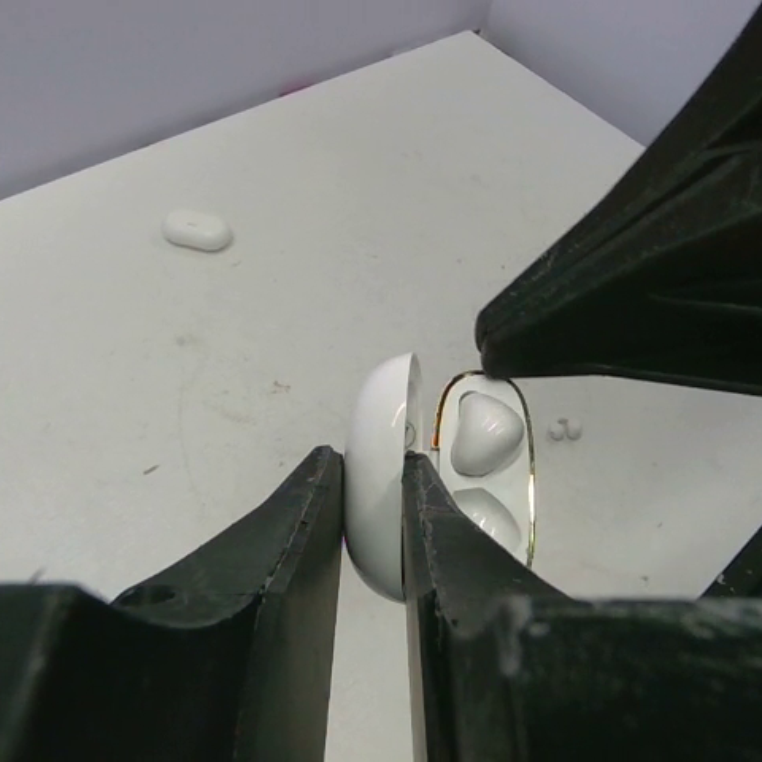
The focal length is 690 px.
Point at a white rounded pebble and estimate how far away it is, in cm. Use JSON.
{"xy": [194, 230], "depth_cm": 66.7}
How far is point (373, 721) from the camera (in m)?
0.45
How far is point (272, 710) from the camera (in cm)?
6.5
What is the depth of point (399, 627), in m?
0.49
